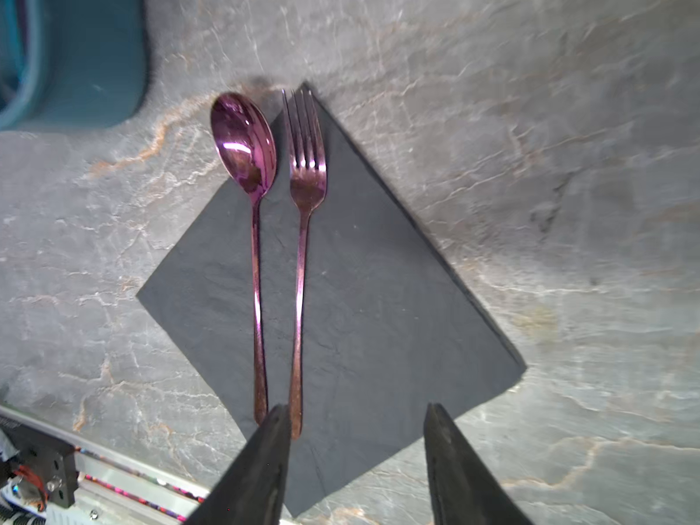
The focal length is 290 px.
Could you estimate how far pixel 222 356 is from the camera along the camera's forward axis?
0.737 feet

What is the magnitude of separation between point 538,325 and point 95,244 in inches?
12.73

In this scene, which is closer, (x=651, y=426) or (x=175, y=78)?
(x=651, y=426)

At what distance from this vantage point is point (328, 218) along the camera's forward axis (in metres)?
0.177

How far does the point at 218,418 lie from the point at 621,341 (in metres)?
0.274

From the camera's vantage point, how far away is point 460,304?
16.6 cm

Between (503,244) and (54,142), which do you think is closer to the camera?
(503,244)

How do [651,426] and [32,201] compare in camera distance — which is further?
[32,201]

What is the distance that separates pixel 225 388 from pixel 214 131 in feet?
0.573

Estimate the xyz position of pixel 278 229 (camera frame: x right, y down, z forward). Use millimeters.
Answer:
(-45, -20, 189)

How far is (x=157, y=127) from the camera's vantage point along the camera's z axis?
20.3cm

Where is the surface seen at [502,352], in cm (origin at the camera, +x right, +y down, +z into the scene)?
(8.5, 4.7, 16.4)

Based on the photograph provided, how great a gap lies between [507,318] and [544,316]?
1.8cm

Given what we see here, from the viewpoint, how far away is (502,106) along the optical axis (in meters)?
0.142

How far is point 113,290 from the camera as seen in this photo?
248 millimetres

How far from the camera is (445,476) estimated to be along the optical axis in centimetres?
6.6

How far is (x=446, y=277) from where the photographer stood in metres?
0.164

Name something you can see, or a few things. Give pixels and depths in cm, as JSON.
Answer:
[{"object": "spoon", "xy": [243, 141], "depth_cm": 16.5}, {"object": "fork", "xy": [307, 173], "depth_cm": 17.4}]
